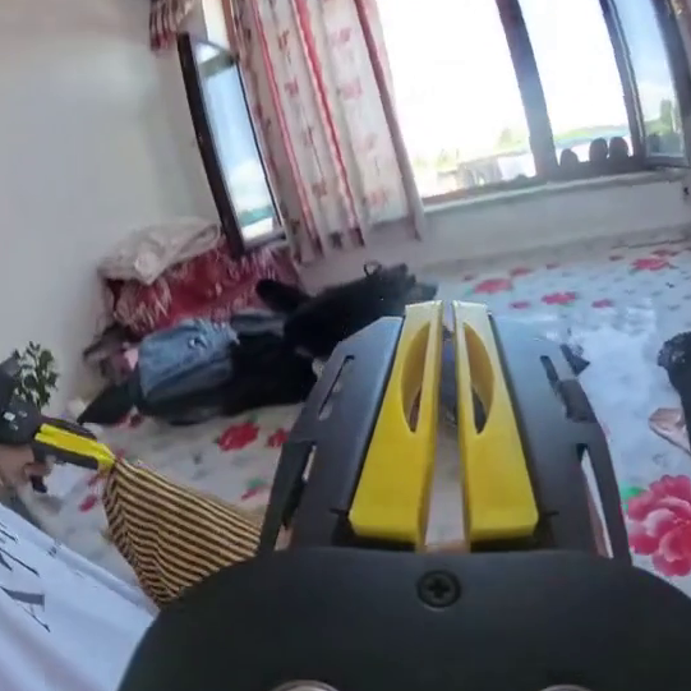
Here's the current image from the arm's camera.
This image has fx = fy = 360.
Give me the depth of point x=194, y=79. Answer in a sentence.
Answer:
The camera is 182 centimetres from point x=194, y=79.
Give me the range from the camera to point x=138, y=219. Tell me briefly.
Answer:
209 centimetres, roughly.
Determine the distance from point x=194, y=79 to point x=138, y=219. Tell me briefly.
Answer:
About 95 centimetres.
In this picture, how far from the camera is point x=644, y=425? Tell me briefly.
Answer:
Depth: 60 centimetres.
What distance is point x=221, y=418 from the camera at? Tell me briefly.
Answer:
131 centimetres.
